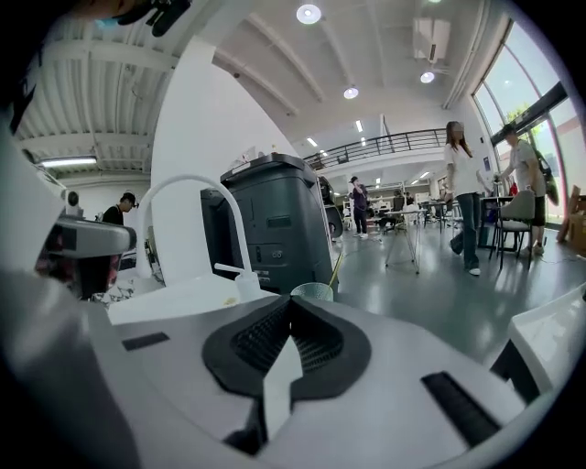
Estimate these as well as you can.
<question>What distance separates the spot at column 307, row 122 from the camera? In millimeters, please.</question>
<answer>Approx. 4749mm.</answer>
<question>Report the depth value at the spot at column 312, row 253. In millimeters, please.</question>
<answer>Approx. 688mm.</answer>
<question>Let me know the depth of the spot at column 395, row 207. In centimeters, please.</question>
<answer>Approx. 294.1cm.</answer>
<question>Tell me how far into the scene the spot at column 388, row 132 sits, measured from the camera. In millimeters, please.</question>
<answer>Approx. 3808mm.</answer>
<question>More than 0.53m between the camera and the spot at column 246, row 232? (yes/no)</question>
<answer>Yes.</answer>
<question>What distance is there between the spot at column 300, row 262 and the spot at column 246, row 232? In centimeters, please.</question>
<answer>Approx. 34.0cm.</answer>
